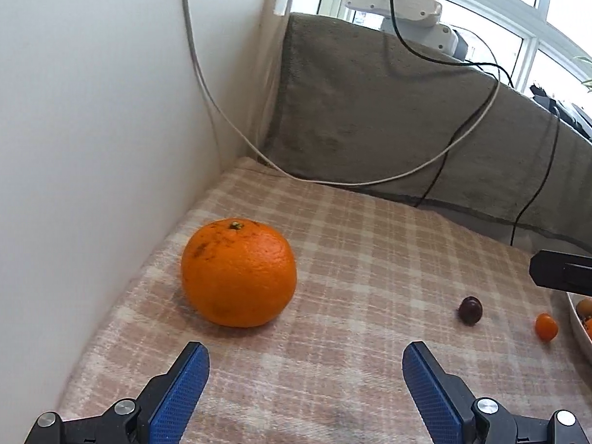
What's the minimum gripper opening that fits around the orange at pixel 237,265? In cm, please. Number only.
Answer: 7
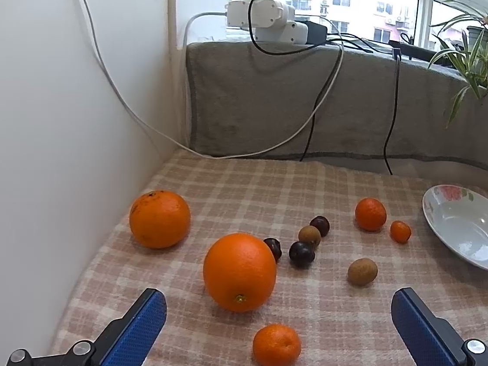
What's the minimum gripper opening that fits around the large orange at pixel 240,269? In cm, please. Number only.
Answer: 6
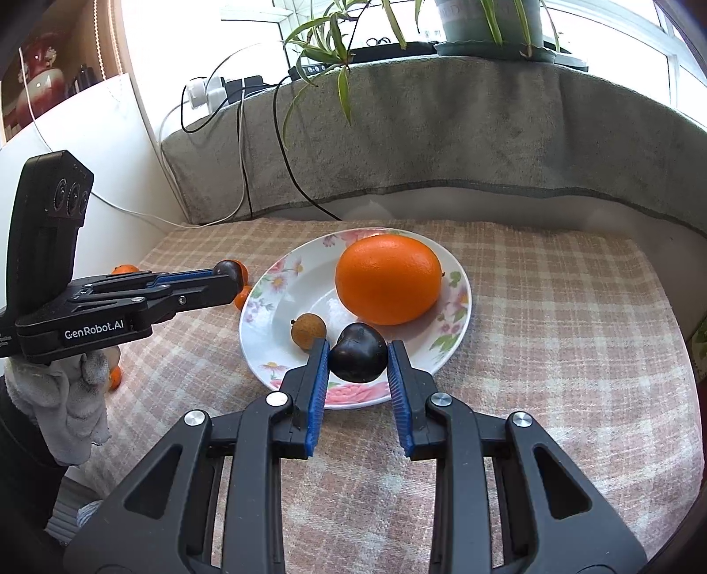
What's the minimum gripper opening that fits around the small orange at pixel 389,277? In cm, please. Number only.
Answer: 7
